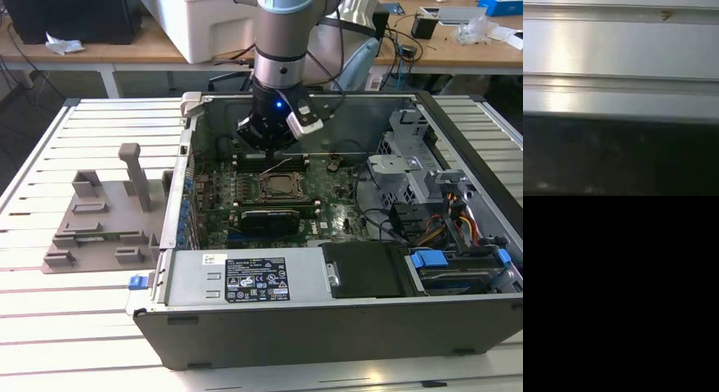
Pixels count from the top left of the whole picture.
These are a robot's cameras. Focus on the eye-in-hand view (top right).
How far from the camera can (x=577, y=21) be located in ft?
0.750

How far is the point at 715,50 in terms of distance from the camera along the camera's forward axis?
0.719 feet

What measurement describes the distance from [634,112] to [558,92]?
4.4cm

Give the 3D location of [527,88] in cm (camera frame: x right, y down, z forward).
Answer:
(-5.3, -0.5, 22.6)

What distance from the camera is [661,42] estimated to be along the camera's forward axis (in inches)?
8.79

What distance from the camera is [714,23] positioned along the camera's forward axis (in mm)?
223

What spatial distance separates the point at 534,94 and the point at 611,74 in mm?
45

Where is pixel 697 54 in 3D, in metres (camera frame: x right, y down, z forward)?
(0.043, -0.024, 0.220)

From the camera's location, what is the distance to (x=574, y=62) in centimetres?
22.5

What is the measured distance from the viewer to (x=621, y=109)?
21.9cm

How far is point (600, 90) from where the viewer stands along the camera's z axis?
0.224m

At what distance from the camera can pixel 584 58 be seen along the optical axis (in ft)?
0.739

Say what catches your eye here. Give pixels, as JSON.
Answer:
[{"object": "case wall", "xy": [646, 158]}]

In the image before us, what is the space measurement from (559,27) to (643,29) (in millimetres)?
48
